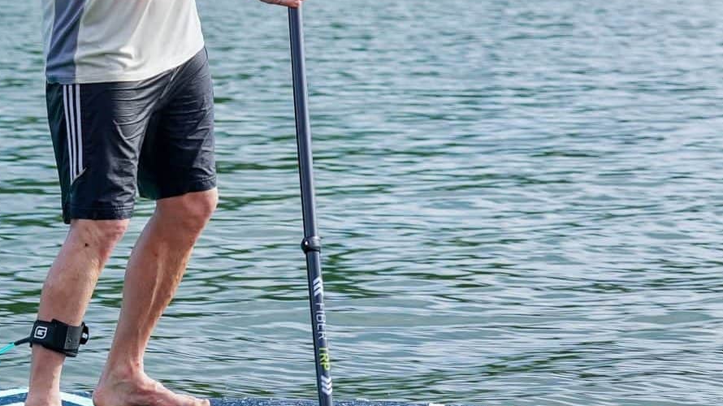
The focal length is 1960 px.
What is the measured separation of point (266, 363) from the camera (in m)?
9.73

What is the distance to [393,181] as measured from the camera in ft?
52.4

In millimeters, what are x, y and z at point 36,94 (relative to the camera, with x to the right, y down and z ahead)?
(-3809, -1267, 22878)

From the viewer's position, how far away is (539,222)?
46.0 ft

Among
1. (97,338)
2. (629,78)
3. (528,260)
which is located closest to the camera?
(97,338)

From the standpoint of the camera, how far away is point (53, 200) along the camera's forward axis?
1479 cm

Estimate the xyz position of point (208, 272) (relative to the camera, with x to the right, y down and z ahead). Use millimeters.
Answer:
(-942, 427, 12094)

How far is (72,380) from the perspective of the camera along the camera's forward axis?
9.51 metres

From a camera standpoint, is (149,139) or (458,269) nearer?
(149,139)

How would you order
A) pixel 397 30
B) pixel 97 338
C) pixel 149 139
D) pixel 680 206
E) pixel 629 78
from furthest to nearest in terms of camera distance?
pixel 397 30 → pixel 629 78 → pixel 680 206 → pixel 97 338 → pixel 149 139

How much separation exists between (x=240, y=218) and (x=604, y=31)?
74.1ft

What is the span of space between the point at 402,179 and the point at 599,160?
2.24m

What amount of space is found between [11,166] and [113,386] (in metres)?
9.10

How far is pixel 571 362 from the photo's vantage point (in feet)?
32.1

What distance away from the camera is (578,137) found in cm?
1932

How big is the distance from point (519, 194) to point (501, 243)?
2.23 meters

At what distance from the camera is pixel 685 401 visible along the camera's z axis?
29.7 feet

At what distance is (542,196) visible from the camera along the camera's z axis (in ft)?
50.1

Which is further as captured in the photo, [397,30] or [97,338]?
[397,30]

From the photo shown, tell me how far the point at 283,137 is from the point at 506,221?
5288mm

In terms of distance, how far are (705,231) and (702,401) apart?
4.75 meters

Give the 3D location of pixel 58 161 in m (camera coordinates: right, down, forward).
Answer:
(-1.12, -0.15, 7.27)

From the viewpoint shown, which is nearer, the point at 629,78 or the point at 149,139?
the point at 149,139
